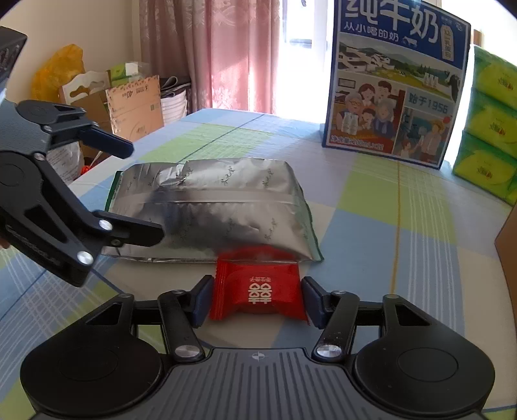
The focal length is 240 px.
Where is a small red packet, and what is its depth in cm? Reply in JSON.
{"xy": [254, 288], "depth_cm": 13.2}
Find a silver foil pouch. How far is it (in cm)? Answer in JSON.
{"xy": [230, 209], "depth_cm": 17.1}
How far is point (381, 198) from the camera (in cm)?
25.6
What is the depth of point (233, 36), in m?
1.064
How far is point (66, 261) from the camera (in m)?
0.079
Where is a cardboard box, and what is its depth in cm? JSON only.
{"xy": [133, 104], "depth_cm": 88.7}
